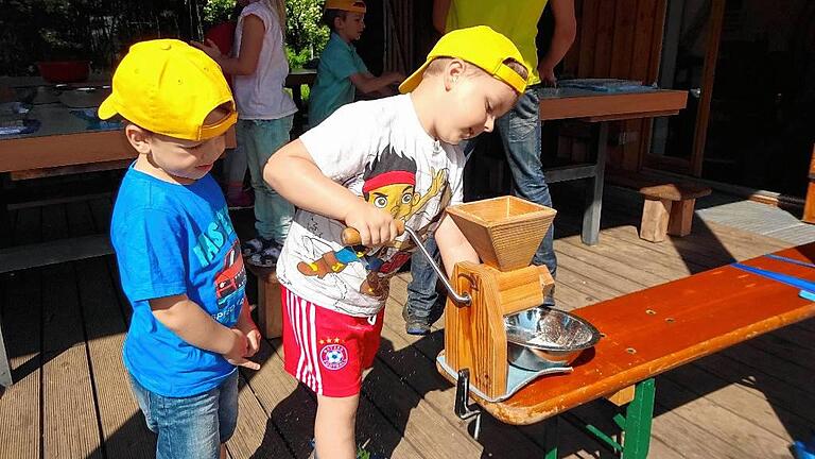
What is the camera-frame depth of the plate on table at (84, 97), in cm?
367.4
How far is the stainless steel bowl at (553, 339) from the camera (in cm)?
152.2
